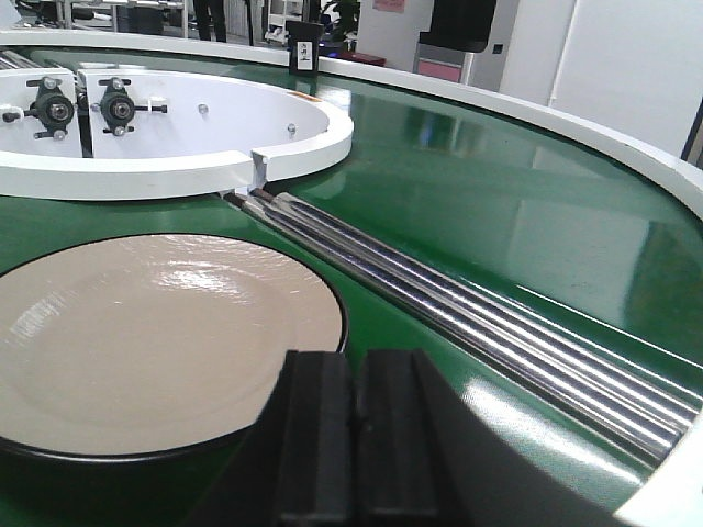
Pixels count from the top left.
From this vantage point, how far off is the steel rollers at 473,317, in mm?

453 mm

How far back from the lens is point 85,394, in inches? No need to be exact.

11 in

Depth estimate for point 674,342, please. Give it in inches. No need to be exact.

18 in

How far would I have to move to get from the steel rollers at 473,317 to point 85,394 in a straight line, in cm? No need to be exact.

29 cm

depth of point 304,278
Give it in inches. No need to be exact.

15 in

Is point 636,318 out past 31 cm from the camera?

yep

